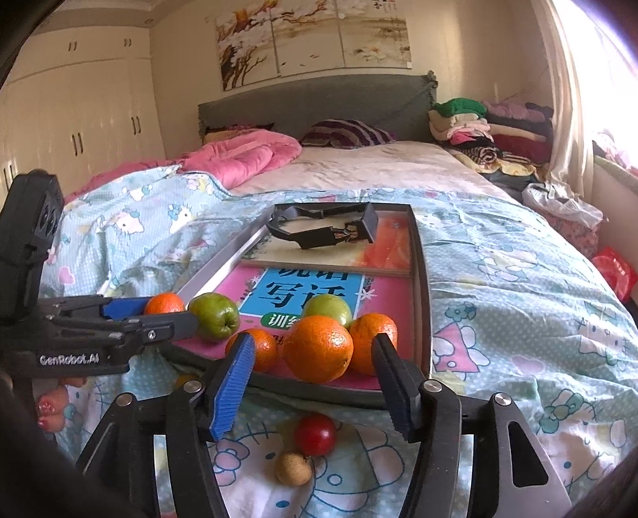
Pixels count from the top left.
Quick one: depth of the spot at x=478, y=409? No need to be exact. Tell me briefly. I'd estimate 6 centimetres.
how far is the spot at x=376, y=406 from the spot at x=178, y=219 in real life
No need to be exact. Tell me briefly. Approximately 53 centimetres.
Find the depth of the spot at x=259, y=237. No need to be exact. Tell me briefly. It's 36 centimetres away.
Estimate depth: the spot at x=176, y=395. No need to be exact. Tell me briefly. That's 6 centimetres.
